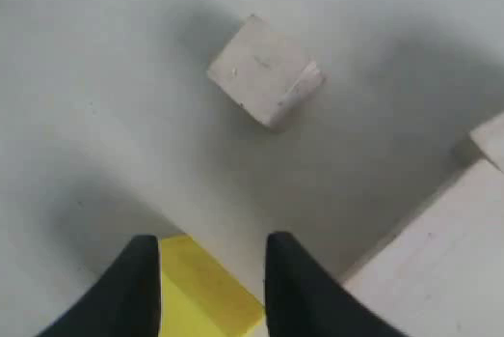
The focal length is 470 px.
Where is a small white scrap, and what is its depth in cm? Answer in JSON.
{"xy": [262, 69], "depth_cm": 23.2}
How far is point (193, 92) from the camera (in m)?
0.288
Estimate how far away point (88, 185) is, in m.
0.305
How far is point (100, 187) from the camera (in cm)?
30.2
